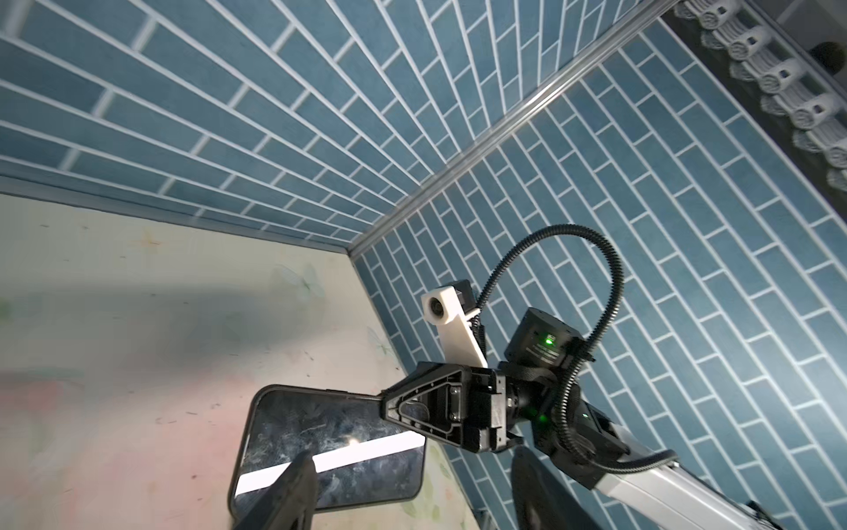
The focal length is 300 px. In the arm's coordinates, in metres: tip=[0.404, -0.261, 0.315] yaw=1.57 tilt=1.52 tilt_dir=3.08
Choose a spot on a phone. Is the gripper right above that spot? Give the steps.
Phone: at (366, 453)
Going straight down, the gripper lands: below the picture
Error right in the picture ~ 0.071 m
Error up in the picture ~ 0.074 m
Picture right, in the arm's axes = (cos(yaw), sin(yaw)) = (cos(1.57), sin(1.57)) = (0.001, 1.000)
Picture up, in the arm's axes = (-sin(yaw), cos(yaw)) = (-1.000, 0.001)
Move = error right * picture right + error up * picture up = 0.071 * (0.001, 1.000) + 0.074 * (-1.000, 0.001) = (-0.074, 0.071) m
Target = tip + move = (0.404, -0.261) + (-0.074, 0.071) = (0.330, -0.190) m
Length of the move = sqrt((-0.074)**2 + 0.071**2) = 0.103 m
Lined up (within 0.02 m)? 0.103 >= 0.02, so no
